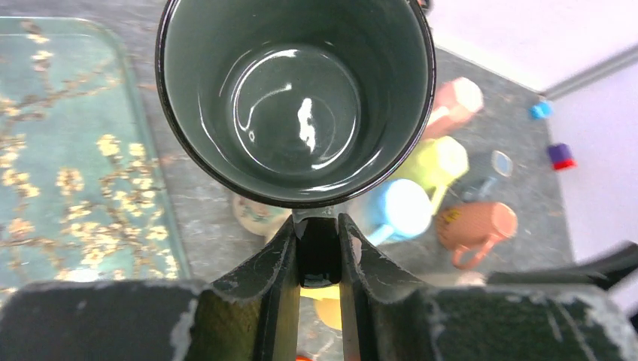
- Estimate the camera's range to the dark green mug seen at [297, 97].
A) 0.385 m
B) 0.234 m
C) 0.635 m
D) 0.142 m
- D)
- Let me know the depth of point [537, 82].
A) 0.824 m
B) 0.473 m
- A)
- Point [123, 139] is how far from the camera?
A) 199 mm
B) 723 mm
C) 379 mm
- C)
